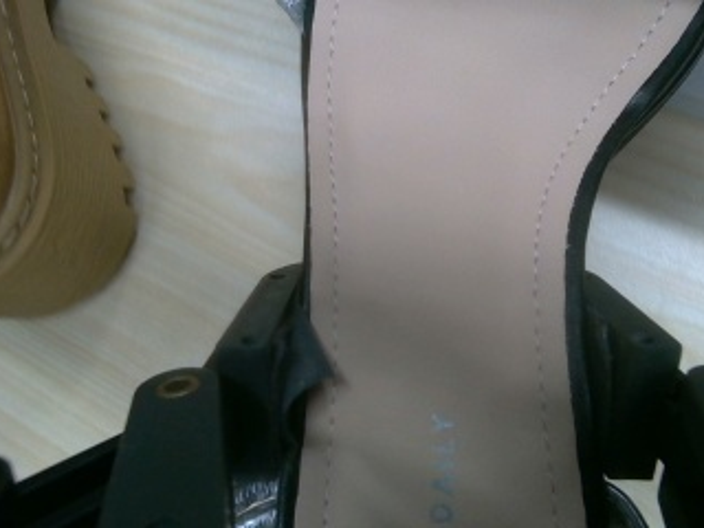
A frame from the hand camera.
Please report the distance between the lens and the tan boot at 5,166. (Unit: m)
about 0.158 metres

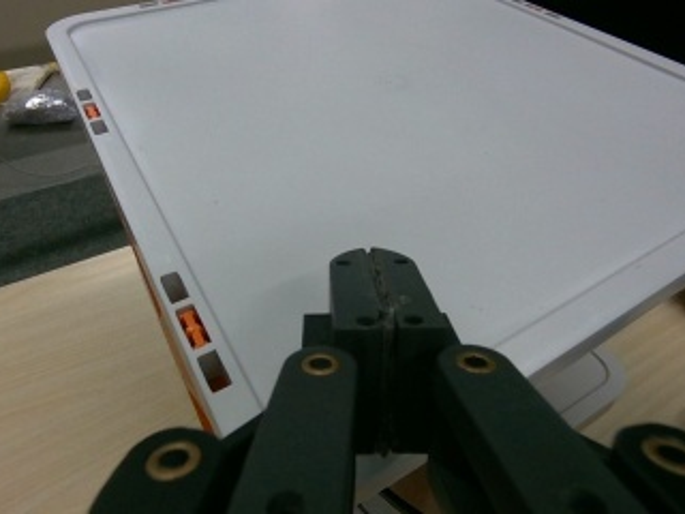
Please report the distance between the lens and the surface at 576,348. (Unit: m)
about 0.105 metres

